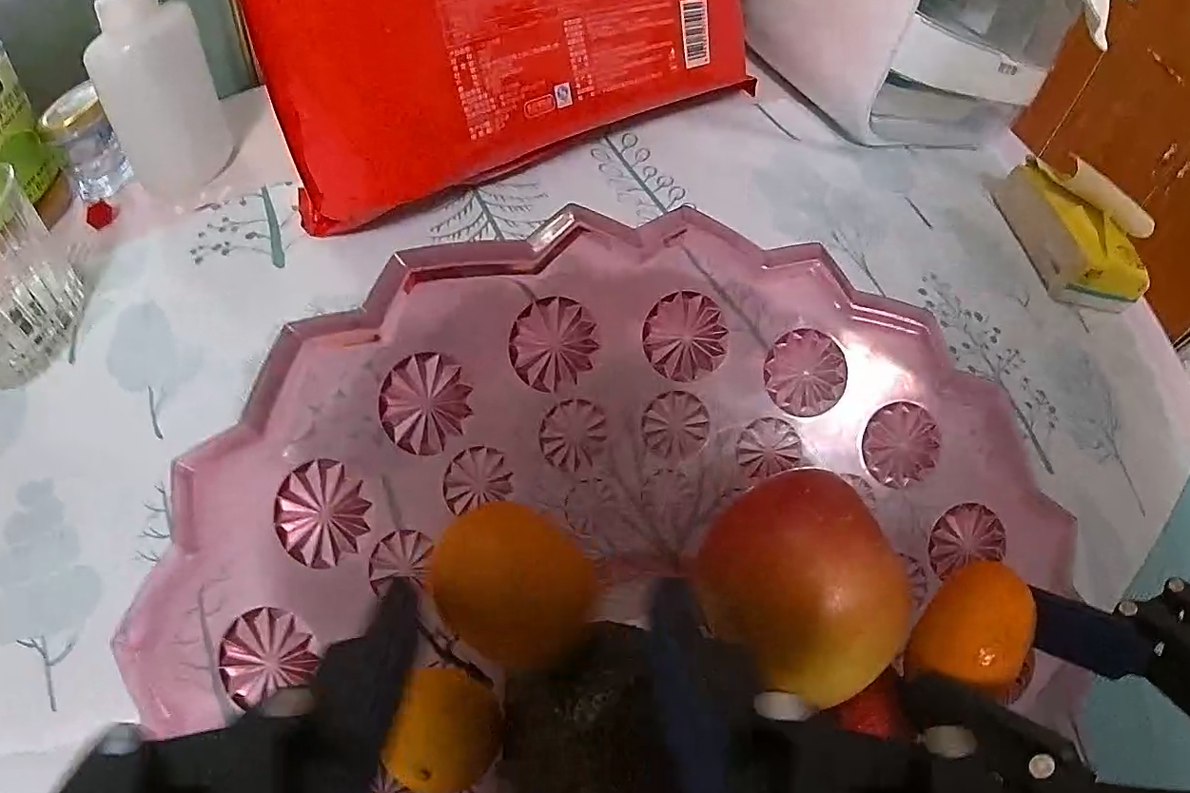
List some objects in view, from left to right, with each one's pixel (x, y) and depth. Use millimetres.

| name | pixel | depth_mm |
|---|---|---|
| small glass jar | [76, 124] | 218 |
| red yellow apple | [798, 570] | 129 |

